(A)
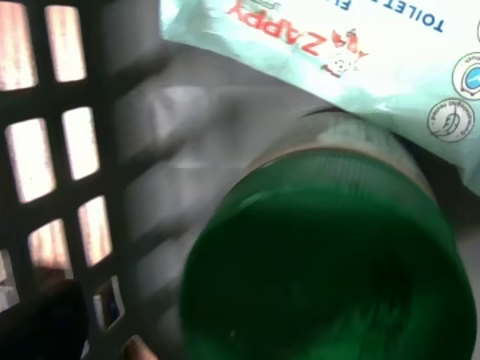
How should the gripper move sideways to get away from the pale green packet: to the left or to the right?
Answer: left
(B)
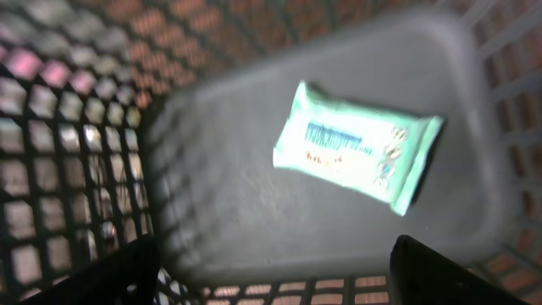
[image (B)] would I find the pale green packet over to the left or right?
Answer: right
